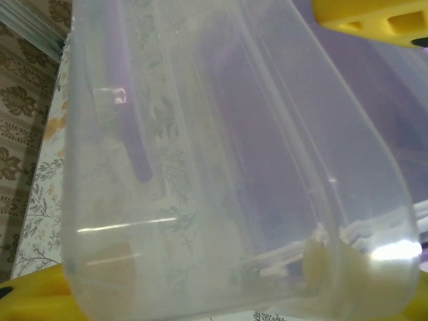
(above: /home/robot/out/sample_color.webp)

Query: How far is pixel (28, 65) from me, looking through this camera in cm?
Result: 56.7 cm
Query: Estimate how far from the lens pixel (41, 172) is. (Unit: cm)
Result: 43.5 cm
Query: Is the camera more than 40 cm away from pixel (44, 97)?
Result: yes
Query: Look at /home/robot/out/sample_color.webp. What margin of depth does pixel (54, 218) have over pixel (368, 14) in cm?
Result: 29.7 cm
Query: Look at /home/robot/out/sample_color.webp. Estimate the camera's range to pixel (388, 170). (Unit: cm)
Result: 27.1 cm
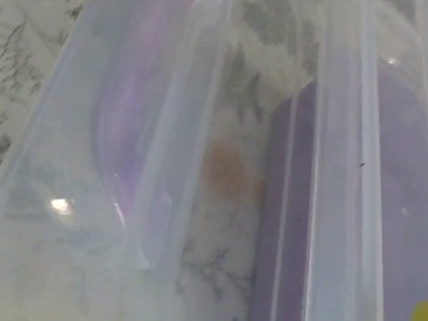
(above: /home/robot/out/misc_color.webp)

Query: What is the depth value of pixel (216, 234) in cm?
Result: 29.1 cm
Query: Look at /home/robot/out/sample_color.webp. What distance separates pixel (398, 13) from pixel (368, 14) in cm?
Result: 0.8 cm
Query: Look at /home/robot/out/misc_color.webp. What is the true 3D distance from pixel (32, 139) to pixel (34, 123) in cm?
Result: 0.9 cm
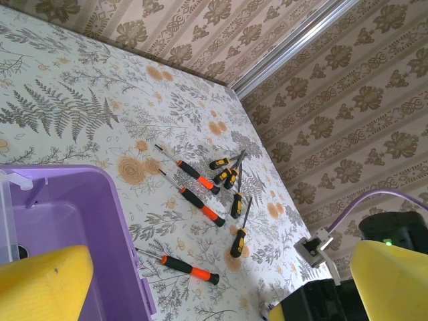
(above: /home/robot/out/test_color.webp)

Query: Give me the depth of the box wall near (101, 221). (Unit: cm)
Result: 26.5 cm
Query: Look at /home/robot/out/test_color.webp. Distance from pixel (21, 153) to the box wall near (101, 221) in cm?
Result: 12.1 cm
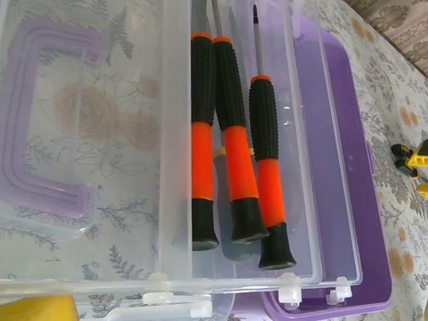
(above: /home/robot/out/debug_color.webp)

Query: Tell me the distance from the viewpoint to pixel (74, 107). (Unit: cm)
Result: 24.1 cm
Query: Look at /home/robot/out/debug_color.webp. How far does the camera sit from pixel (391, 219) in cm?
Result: 45.9 cm
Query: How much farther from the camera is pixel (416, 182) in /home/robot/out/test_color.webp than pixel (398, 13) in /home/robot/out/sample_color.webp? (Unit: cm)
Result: 51.7 cm
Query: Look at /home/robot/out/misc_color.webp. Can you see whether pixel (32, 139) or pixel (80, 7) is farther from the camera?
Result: pixel (80, 7)
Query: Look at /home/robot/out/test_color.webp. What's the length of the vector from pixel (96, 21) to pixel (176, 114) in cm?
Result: 22.0 cm
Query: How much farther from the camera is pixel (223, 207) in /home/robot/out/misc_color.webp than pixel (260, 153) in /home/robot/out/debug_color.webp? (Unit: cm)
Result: 14.1 cm
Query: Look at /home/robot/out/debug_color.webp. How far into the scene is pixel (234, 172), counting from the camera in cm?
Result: 14.7 cm
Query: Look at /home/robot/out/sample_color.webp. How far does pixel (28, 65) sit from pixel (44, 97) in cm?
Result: 7.5 cm
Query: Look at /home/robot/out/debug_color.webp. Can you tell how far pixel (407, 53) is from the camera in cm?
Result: 74.8 cm
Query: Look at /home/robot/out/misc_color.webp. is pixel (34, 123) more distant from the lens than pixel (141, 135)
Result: no
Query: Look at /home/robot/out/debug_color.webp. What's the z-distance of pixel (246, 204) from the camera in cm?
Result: 14.0 cm
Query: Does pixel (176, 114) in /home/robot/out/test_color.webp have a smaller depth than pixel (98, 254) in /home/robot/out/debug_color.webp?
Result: no
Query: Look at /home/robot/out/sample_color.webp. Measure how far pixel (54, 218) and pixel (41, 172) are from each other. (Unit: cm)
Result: 9.9 cm
